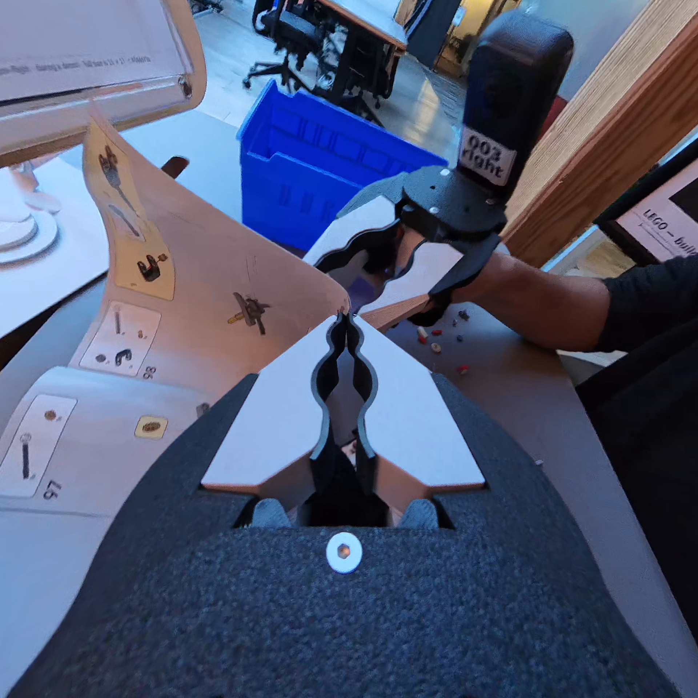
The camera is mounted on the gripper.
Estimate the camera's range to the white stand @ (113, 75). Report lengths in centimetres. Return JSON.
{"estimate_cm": 18.0}
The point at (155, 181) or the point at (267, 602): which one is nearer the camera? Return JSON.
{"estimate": "point at (267, 602)"}
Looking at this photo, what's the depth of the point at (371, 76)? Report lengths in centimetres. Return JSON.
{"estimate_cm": 256.7}
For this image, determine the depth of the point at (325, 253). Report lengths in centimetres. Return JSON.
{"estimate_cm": 18.2}
